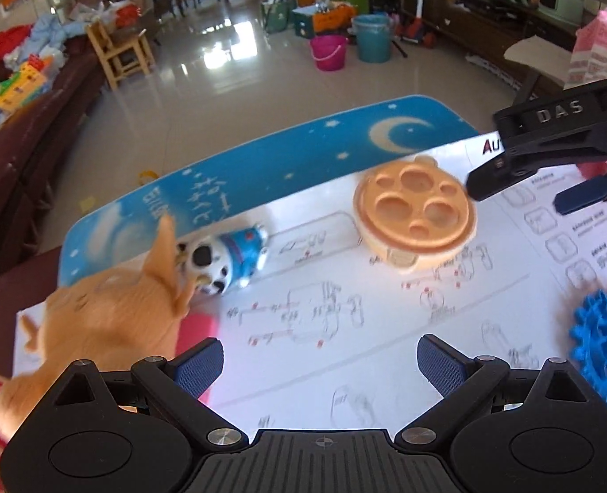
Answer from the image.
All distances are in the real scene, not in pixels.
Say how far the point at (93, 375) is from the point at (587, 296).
364 mm
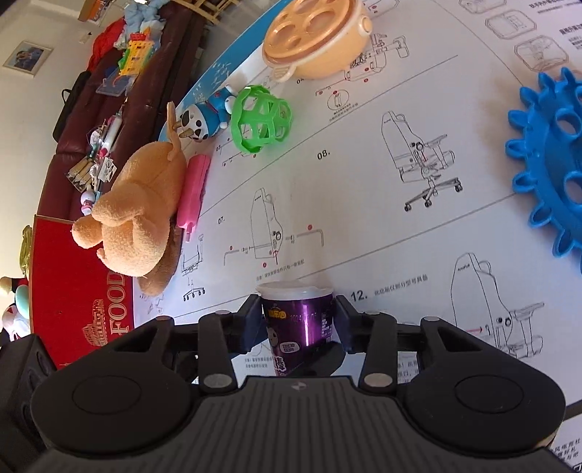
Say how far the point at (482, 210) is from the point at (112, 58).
2806 mm
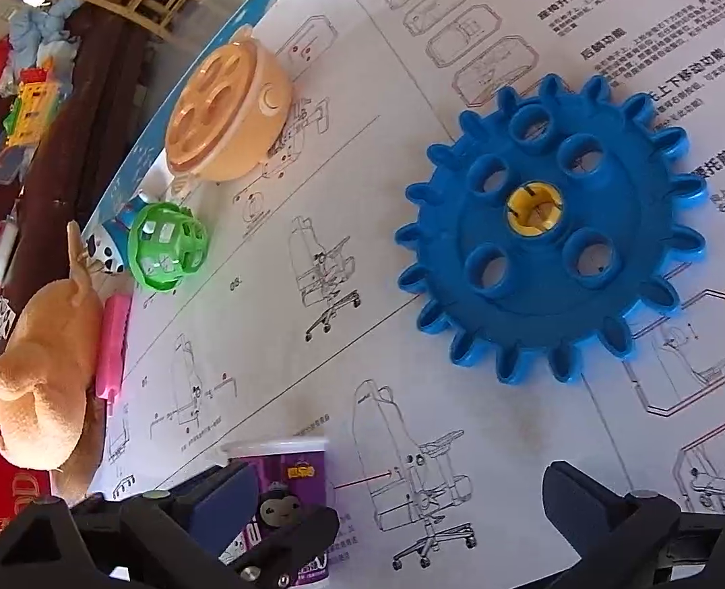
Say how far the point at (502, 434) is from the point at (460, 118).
131 mm
